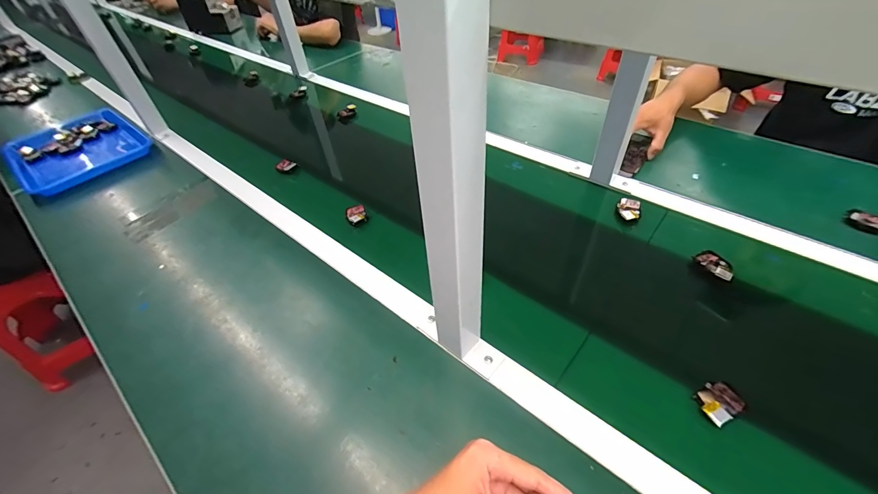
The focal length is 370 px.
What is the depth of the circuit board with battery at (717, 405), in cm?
40.5
